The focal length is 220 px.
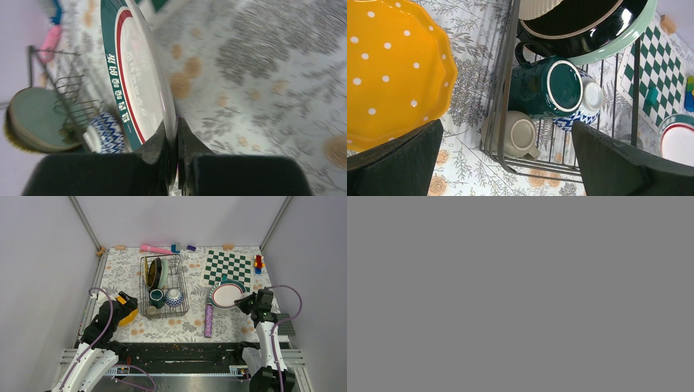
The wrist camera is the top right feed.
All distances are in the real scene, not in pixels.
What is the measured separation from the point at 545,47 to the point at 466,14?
0.14 meters

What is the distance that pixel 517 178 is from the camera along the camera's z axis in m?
0.37

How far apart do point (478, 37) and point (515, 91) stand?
11.3 centimetres

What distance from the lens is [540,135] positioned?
0.40 m

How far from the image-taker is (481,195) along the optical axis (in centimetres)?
32.8

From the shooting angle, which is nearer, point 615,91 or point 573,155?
point 573,155

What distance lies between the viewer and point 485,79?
0.35 metres

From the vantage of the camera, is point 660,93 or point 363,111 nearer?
point 363,111

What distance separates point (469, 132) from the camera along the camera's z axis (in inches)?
12.92

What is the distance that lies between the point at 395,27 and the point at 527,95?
0.19 metres

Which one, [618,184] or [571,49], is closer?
[618,184]

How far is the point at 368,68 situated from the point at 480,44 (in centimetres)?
16.2

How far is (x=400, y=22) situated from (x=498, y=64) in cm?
15.7

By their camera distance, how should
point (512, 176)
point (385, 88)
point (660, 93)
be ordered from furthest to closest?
point (660, 93) → point (512, 176) → point (385, 88)

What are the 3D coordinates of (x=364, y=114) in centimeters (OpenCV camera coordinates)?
(-18.0, 1.9, 24.7)

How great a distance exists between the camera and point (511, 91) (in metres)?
0.32

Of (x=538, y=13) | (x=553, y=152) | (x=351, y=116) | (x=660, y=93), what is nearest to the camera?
(x=351, y=116)

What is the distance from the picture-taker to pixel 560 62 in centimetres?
29.7

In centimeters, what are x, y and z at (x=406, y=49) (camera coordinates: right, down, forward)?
(-14.8, -6.3, 28.2)

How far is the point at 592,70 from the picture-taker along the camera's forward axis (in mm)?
514

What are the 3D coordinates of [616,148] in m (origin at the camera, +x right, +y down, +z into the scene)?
(0.040, 0.021, 0.095)

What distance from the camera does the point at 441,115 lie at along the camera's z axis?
28.4cm

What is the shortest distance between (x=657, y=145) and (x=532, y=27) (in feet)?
1.18
